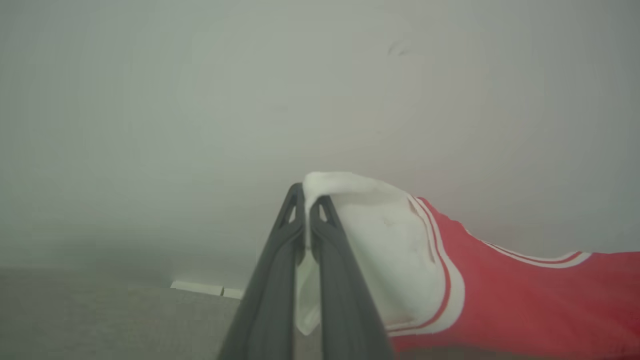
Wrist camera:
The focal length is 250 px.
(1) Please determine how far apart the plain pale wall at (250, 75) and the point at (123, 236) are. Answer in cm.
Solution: Estimated: 34.1 cm.
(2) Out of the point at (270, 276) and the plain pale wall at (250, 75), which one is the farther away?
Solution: That would be the plain pale wall at (250, 75).
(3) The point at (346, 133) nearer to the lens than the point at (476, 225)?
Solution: Yes
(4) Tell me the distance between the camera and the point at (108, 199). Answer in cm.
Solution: About 35.7 cm.
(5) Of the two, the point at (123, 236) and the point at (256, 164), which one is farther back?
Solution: The point at (123, 236) lies farther out.
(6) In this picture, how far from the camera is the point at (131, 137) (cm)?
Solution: I'd say 31.4 cm.
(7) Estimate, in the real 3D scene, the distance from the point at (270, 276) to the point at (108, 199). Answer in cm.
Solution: That's roughly 42.2 cm.
